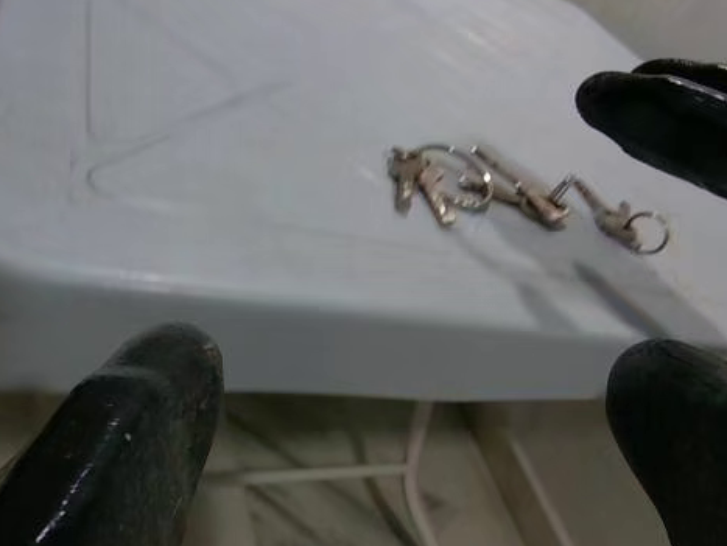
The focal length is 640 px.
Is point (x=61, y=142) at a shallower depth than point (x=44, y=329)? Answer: no
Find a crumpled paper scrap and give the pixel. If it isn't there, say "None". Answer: None
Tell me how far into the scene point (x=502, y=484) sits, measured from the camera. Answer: about 109.7 cm
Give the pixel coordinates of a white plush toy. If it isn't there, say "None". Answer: None
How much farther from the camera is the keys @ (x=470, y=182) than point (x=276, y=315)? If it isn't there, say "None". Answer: about 11.9 cm
